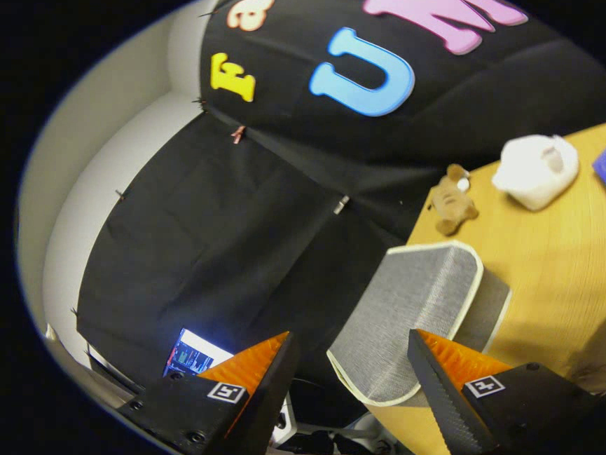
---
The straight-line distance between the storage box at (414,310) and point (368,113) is 0.72 metres.
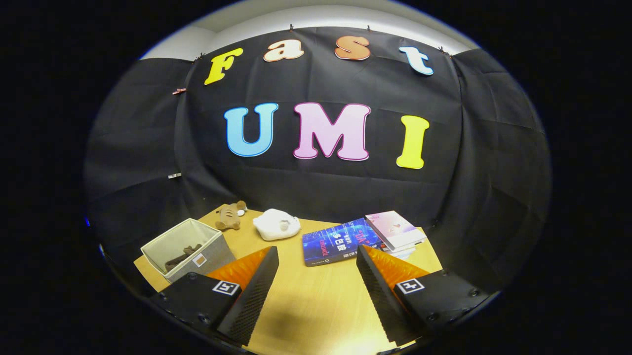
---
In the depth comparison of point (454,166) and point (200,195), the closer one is point (454,166).
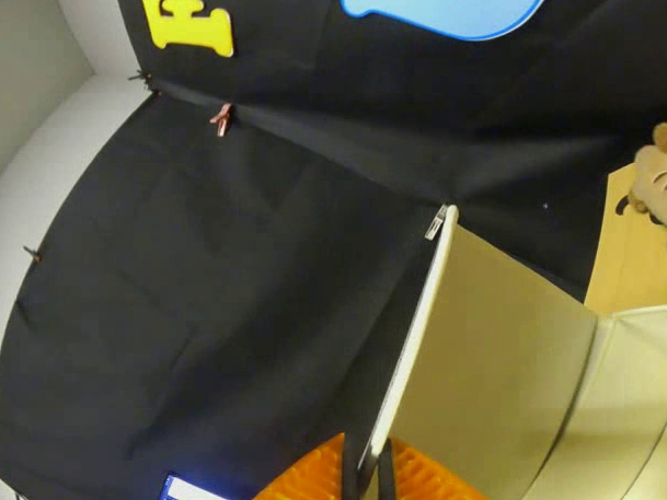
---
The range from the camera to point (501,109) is 0.64 metres.
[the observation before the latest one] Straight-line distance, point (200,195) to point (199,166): 0.24 metres.
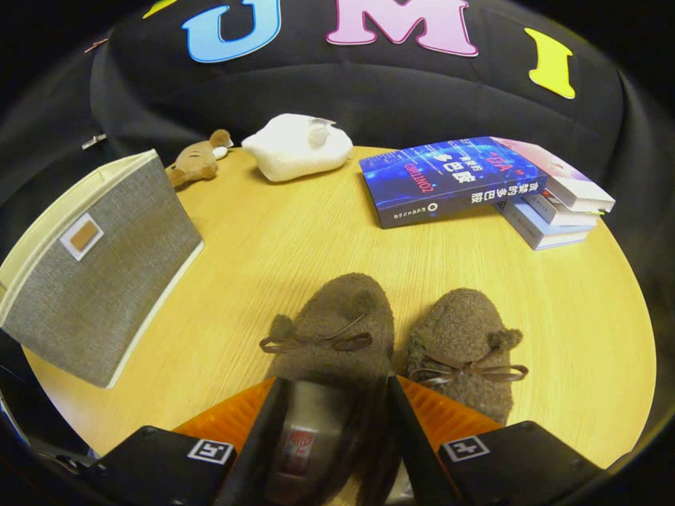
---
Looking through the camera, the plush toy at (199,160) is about 0.50 metres away.
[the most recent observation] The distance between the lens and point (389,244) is 0.33 metres.
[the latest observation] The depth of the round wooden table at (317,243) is 0.34 metres.
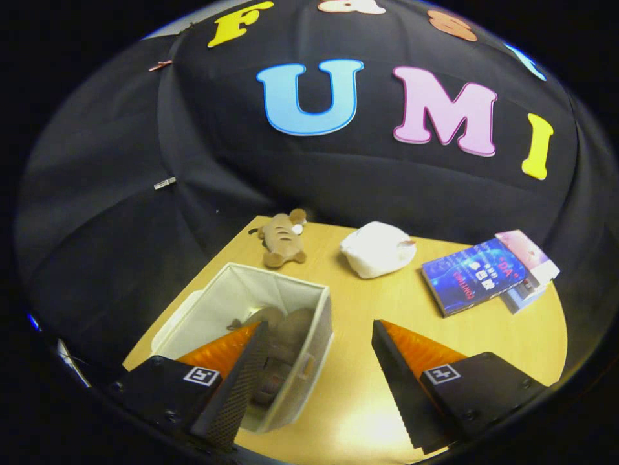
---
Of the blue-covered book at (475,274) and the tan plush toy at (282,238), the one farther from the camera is the tan plush toy.
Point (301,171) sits 0.71 metres from the camera.
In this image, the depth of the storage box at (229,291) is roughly 0.36 metres.
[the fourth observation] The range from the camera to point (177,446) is 0.05 metres.
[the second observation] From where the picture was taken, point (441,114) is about 0.62 metres away.
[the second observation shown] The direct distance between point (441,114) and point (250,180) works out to 1.17 metres.
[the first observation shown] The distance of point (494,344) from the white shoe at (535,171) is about 0.35 metres.
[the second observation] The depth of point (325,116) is 0.71 metres.
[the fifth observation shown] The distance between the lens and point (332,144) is 0.62 metres.
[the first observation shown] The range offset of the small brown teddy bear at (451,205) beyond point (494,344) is 0.29 metres.
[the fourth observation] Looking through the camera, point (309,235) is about 0.35 metres away.
